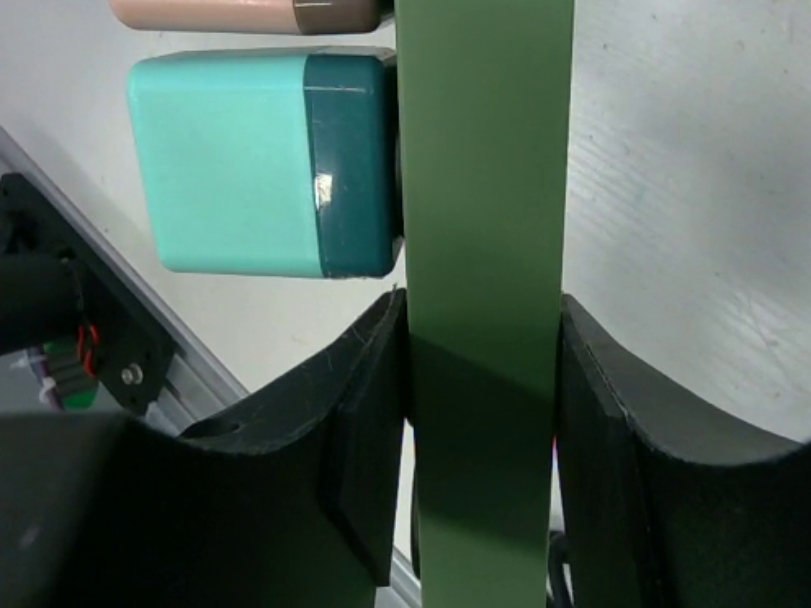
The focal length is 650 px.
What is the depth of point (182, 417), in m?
0.405
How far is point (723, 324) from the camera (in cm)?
23.4
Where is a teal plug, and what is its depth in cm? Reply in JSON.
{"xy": [267, 146], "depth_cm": 10.7}
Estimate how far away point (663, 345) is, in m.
0.247
